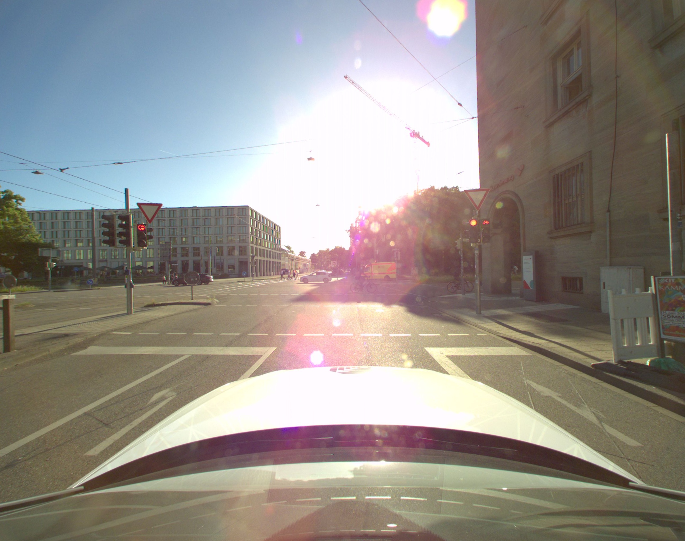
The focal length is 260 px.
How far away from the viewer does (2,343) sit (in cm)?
562

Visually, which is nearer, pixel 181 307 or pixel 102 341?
pixel 102 341

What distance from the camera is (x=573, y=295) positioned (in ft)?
28.1

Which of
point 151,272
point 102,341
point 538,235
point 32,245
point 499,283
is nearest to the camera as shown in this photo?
point 102,341

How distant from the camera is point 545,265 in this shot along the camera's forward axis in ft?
32.1

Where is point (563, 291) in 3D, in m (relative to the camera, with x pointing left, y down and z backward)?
(-7.53, 0.77, -8.92)

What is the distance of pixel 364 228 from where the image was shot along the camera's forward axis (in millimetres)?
54571

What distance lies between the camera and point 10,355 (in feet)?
14.7

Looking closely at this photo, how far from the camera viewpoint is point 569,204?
8769mm

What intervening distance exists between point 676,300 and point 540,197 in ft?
25.6

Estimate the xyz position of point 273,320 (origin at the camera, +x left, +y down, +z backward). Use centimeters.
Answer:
(233, 161, -812)

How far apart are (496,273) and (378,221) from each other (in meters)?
32.6

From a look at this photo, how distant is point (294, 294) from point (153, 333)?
10.1 meters

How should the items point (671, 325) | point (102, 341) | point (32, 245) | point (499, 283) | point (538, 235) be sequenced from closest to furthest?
point (671, 325) < point (102, 341) < point (538, 235) < point (499, 283) < point (32, 245)

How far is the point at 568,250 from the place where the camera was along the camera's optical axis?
8.72 meters

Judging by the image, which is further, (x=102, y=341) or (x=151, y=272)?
(x=151, y=272)

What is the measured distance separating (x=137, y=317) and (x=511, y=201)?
16415 mm

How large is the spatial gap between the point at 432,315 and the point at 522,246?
5612mm

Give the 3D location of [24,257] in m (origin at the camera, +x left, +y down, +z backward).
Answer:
(46.33, -1.66, -36.82)

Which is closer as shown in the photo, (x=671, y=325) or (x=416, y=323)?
(x=671, y=325)

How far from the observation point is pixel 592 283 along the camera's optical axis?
7890mm

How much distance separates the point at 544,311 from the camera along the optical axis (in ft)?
26.4

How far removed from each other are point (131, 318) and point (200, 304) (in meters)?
3.23
